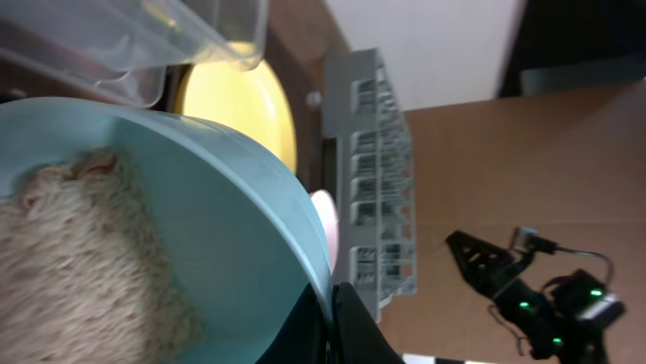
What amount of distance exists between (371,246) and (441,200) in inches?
25.71

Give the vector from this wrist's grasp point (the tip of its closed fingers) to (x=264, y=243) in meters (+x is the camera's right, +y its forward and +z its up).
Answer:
(-0.022, 0.029, 0.011)

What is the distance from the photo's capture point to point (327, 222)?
46.0cm

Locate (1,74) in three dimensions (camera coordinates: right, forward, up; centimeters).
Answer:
(-16.1, 16.2, 5.4)

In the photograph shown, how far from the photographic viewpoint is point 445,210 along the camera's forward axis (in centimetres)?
106.5

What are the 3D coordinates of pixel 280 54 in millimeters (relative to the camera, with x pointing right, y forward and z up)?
(-61, 438, 172)

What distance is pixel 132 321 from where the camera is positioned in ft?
0.407

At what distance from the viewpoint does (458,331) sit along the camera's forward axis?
1006mm

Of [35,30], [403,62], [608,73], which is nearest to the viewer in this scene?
[35,30]

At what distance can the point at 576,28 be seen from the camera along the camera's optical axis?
748mm

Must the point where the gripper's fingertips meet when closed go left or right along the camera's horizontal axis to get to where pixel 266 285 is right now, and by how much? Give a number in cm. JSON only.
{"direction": "left", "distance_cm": 2.2}

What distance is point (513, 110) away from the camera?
1.036m

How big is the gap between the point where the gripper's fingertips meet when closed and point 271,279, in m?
0.039

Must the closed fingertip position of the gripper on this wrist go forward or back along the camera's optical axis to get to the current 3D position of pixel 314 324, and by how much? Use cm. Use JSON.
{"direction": "back", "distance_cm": 2.8}

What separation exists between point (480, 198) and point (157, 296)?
1.062 m

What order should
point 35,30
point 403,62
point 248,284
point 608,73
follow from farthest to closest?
point 608,73
point 403,62
point 35,30
point 248,284

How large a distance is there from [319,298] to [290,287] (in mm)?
55

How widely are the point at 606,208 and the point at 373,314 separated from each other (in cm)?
86.1

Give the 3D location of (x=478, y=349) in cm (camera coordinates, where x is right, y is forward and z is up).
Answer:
(46.3, 98.1, -50.3)

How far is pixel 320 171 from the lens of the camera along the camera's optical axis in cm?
54.9

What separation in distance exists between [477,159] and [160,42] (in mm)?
1051

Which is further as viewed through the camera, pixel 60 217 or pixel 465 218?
pixel 465 218

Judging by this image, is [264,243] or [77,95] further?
[77,95]

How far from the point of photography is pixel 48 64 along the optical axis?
0.585ft

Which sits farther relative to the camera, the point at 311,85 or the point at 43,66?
the point at 311,85

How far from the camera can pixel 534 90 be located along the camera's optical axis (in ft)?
3.310

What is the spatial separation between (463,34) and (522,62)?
0.248 metres
